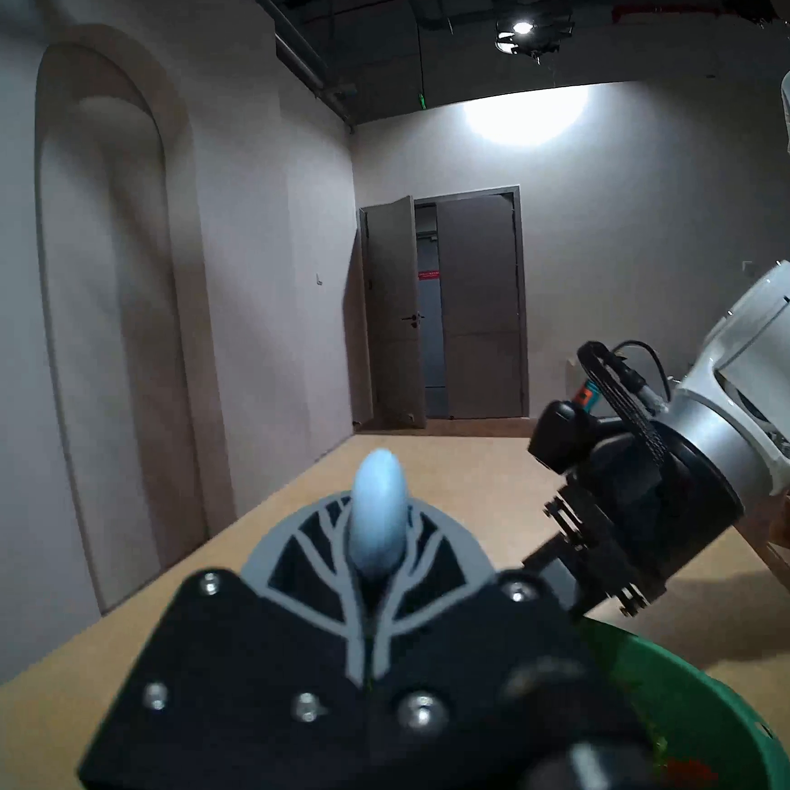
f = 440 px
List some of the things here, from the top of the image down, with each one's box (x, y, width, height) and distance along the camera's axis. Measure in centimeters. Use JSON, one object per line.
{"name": "ceiling light", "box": [463, 86, 125, 61], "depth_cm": 391.5}
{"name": "gray door", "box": [437, 195, 88, 223], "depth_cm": 421.6}
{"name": "gray door", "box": [363, 196, 62, 231], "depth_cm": 442.6}

